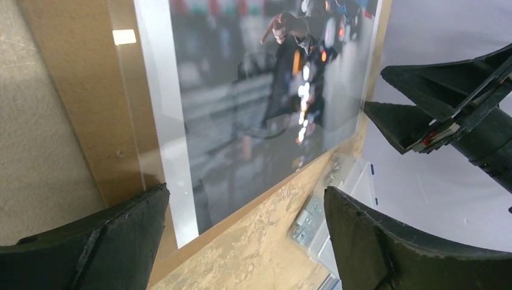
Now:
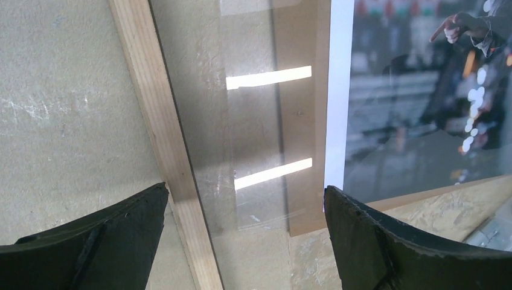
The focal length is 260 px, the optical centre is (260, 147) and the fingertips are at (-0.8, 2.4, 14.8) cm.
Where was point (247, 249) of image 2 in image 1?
out of view
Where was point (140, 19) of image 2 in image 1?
out of view
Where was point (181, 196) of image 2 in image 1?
out of view
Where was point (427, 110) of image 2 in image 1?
[267, 113]
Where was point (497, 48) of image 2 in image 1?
[315, 46]
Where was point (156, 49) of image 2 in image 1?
out of view
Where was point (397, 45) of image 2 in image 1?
[230, 50]
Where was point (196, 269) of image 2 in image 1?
out of view
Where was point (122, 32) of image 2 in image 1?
out of view
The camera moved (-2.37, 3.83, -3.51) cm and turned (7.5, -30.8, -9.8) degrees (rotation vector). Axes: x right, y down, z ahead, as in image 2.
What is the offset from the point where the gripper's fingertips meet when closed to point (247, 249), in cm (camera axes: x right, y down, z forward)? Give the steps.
Match in image 1: out of view, so can't triangulate
Depth by eye ≈ 20.3 cm
Right of the camera = (x - centre x) * depth / focal length = (247 - 260) * 20.3 / 260 = -1.0 cm
Down from the camera = (y - centre y) * depth / focal length = (249 - 147) * 20.3 / 260 = 8.0 cm
Offset = (right, down, depth) - fingertips = (-1.0, 8.0, 20.3) - (-0.8, 2.4, 14.8) = (-0.2, 5.6, 5.5) cm
Between the fingers? no
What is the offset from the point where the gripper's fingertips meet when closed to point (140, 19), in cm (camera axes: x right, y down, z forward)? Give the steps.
Match in image 1: out of view, so can't triangulate
Depth by eye ≈ 13.0 cm
Right of the camera = (x - centre x) * depth / focal length = (140 - 260) * 13.0 / 260 = -6.0 cm
Down from the camera = (y - centre y) * depth / focal length = (19 - 147) * 13.0 / 260 = -6.4 cm
Offset = (right, down, depth) - fingertips = (-6.0, -6.4, 13.0) - (-0.8, 2.4, 14.8) = (-5.2, -8.8, -1.8) cm
Between the fingers? no
